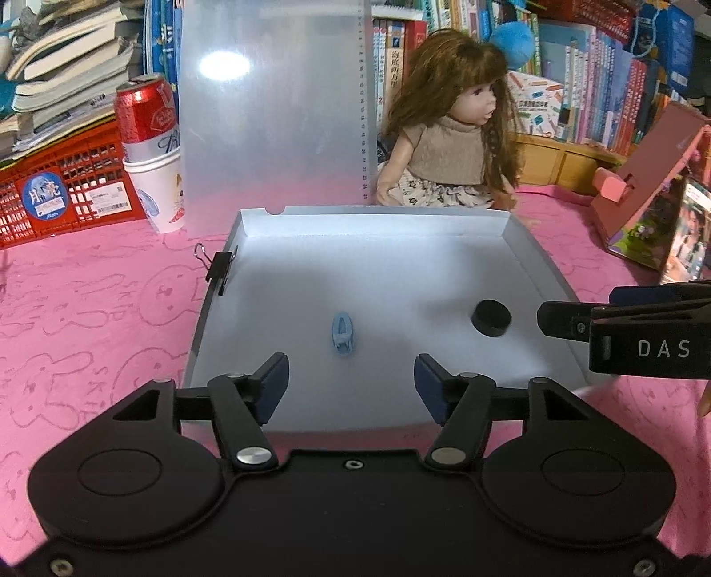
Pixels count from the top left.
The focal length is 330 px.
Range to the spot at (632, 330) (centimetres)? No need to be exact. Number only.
10
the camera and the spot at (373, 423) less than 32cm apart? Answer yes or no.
yes
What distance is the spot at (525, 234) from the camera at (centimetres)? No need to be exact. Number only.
32
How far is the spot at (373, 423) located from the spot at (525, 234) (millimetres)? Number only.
253
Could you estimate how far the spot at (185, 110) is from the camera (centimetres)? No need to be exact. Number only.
29
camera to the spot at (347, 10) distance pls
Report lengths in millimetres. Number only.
297
